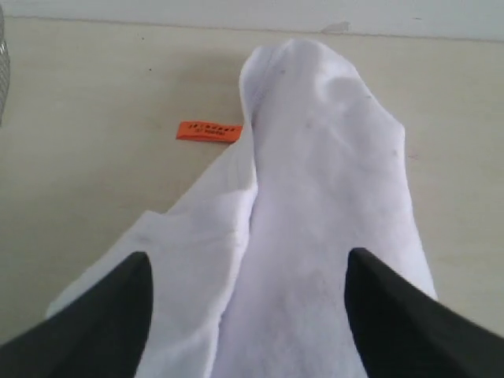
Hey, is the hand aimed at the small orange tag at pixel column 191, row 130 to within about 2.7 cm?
no
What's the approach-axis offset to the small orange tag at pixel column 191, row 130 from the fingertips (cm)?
17.3 cm
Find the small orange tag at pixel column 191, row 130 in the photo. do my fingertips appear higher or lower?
lower
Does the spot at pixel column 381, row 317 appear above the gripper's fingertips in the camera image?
no
